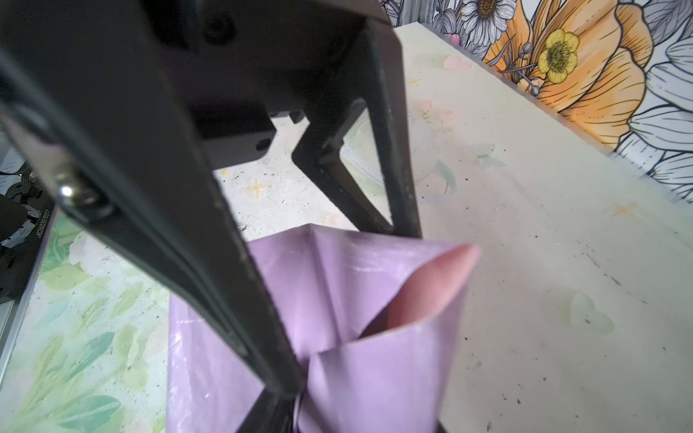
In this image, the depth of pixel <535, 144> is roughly 327 mm.
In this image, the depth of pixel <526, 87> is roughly 414 mm.
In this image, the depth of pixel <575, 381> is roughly 193 mm.
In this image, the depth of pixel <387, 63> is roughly 81 mm.
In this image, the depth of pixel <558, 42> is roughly 352 mm.
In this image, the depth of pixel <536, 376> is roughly 198 mm.
